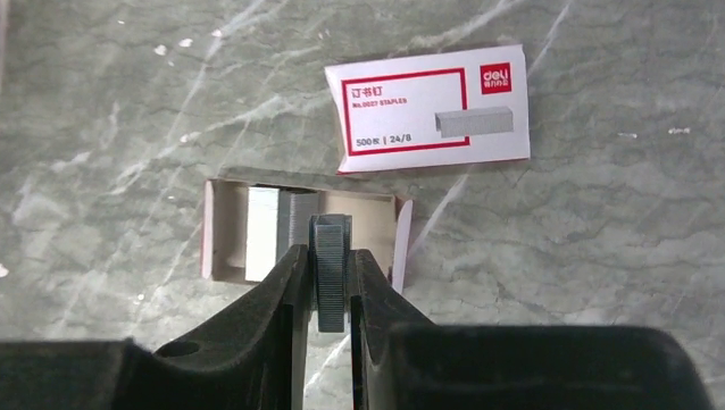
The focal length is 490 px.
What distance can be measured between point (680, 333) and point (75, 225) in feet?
0.79

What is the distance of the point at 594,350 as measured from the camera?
0.03 m

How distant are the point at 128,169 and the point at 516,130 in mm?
151

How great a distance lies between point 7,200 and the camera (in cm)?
20.5

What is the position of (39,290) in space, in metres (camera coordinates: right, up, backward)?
(-0.140, -0.037, -0.209)

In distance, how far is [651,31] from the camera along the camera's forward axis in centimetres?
17.1

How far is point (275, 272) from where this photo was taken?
123 mm

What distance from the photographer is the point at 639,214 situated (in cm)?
18.0

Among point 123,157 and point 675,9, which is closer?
point 675,9

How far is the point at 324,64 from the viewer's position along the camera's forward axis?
18.4 centimetres

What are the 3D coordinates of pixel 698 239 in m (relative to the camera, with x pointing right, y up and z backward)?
(0.121, -0.012, -0.179)

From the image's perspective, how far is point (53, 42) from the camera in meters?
0.19

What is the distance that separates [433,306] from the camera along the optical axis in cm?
19.2

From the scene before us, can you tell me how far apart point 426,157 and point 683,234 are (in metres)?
0.10

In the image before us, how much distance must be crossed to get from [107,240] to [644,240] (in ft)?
0.69

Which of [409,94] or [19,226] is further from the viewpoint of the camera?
[19,226]

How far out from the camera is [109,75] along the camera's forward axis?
19.3 centimetres

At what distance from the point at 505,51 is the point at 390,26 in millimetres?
42

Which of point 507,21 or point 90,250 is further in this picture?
point 90,250

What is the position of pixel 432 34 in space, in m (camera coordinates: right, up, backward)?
(0.025, 0.062, -0.179)

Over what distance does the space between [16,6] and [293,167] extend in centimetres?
13.1
